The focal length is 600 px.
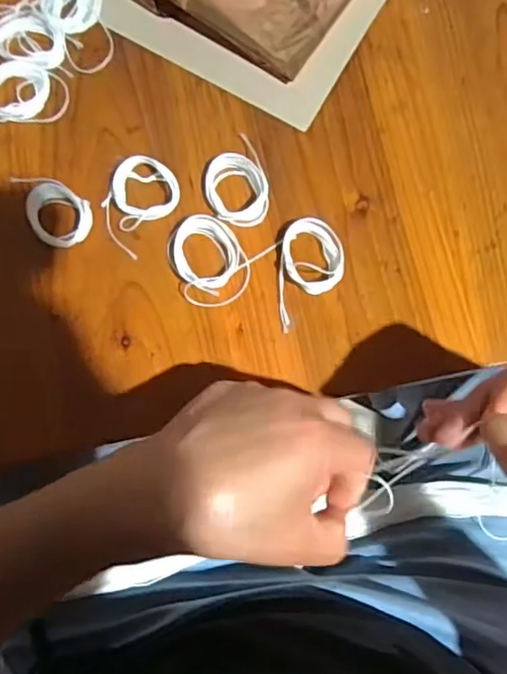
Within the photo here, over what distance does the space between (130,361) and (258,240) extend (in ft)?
0.34

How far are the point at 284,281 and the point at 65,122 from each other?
0.17 meters

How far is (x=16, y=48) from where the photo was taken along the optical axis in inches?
15.05

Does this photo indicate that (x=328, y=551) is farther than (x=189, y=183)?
No

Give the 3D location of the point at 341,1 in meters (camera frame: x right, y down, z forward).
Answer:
(0.053, -0.204, 0.382)

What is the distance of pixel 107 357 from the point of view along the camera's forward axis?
350mm

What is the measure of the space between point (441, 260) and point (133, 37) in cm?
23.4

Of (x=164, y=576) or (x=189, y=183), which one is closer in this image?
(x=189, y=183)

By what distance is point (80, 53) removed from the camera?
38.5cm

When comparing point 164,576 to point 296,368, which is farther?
point 164,576

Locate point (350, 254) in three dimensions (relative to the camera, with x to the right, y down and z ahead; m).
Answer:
(0.057, -0.048, 0.357)

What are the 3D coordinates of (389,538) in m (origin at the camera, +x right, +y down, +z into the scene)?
(0.116, 0.172, 0.494)

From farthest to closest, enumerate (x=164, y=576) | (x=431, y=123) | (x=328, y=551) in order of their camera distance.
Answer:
(x=164, y=576) > (x=431, y=123) > (x=328, y=551)

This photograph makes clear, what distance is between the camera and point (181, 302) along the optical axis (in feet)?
1.16

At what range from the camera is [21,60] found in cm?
38.1

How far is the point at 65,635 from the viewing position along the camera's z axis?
0.40 meters

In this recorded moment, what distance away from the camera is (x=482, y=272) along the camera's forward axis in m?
0.35

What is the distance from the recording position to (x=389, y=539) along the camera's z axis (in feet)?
1.62

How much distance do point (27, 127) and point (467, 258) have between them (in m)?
0.28

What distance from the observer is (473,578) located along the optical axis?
46.5 centimetres

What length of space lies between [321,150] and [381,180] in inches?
1.59

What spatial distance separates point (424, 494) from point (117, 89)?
1.243ft

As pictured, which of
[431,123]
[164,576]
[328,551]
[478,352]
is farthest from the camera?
[164,576]
